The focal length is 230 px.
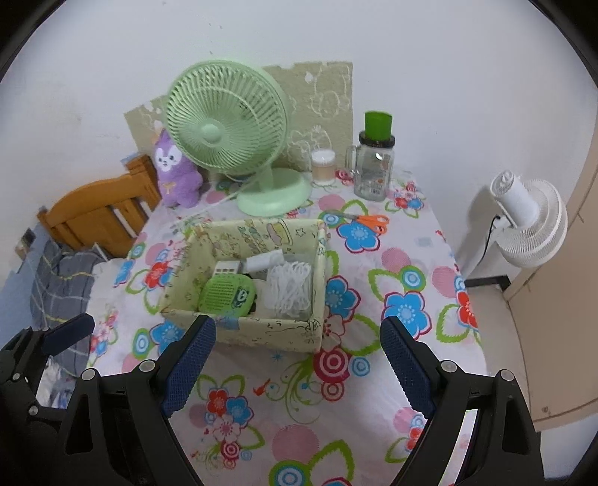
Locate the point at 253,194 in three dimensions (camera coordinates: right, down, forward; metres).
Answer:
(-0.098, -0.137, 0.495)

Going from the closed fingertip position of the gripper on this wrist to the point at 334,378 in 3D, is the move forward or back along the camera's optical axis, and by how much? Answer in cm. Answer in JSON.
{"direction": "forward", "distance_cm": 13.4}

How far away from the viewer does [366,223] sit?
16.90 inches

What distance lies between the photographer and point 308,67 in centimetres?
36.9

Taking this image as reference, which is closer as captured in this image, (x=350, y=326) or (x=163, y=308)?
(x=163, y=308)

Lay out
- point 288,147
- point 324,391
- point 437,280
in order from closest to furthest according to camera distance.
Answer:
point 324,391 < point 437,280 < point 288,147

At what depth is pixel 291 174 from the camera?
525mm

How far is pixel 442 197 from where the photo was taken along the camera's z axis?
0.605m

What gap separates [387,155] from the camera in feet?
1.251

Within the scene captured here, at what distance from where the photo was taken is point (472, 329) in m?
0.267

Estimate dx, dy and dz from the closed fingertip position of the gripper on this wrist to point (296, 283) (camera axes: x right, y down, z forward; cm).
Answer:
(-0.2, -0.3, 15.3)

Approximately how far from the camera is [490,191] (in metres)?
0.554

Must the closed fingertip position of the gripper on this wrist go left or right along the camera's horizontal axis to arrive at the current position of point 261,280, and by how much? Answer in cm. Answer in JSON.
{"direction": "left", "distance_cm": 5.1}

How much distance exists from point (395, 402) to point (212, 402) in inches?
9.57

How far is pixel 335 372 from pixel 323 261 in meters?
0.145

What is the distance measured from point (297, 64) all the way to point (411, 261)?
459 millimetres

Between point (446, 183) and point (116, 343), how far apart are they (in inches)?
36.14

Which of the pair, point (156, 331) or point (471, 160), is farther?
point (471, 160)

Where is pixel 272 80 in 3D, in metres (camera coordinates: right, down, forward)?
(-0.034, -0.239, 0.246)

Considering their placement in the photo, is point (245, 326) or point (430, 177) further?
point (430, 177)

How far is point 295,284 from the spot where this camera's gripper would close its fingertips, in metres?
0.152

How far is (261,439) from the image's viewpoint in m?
0.218

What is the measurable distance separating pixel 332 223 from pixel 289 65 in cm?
35.9

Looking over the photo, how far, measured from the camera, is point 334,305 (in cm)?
33.1

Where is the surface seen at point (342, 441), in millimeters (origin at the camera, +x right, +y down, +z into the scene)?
(55, 225, 208)

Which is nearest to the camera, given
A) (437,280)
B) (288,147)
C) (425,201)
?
(437,280)

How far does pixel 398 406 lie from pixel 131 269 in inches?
22.30
